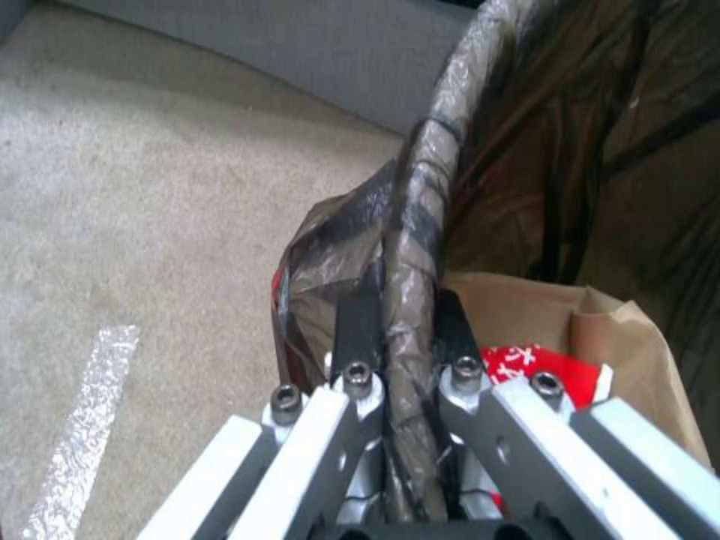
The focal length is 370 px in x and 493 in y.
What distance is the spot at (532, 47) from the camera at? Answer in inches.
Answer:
About 6.4 inches
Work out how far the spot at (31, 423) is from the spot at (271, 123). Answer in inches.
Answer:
About 17.2 inches
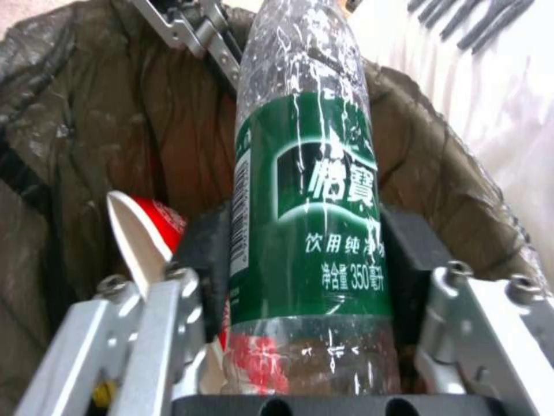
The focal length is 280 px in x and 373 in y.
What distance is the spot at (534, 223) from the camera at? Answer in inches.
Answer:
About 13.7 inches
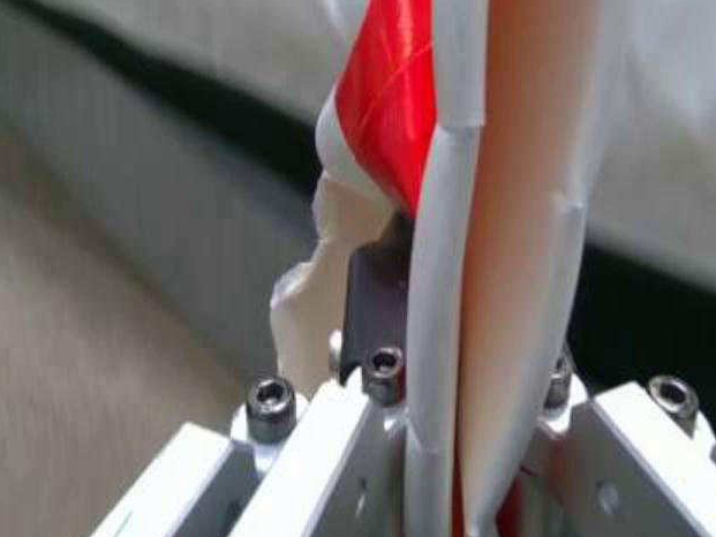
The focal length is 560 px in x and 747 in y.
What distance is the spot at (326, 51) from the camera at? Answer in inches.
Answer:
About 14.5 inches
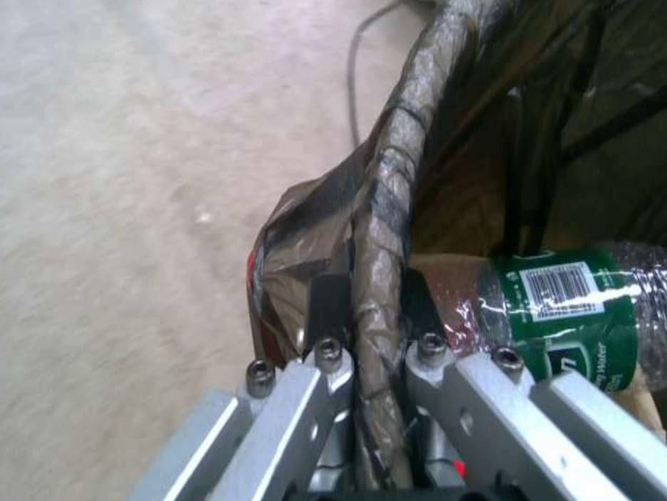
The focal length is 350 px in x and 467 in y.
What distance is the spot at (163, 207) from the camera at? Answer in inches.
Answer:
About 19.9 inches
